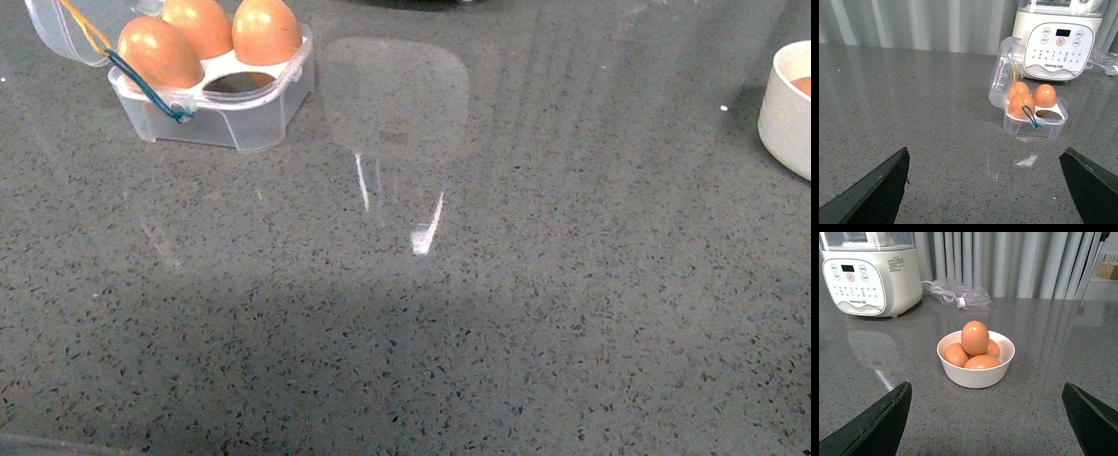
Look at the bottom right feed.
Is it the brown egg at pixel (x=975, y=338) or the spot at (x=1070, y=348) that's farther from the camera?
spot at (x=1070, y=348)
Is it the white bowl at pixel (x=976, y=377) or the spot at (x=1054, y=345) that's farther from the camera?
spot at (x=1054, y=345)
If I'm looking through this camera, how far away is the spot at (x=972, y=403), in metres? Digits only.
0.250
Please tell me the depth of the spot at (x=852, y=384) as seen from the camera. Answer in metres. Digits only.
0.282
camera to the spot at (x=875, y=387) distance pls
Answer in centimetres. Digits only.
27.7
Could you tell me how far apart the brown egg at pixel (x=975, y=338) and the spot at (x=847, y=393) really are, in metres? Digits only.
0.201
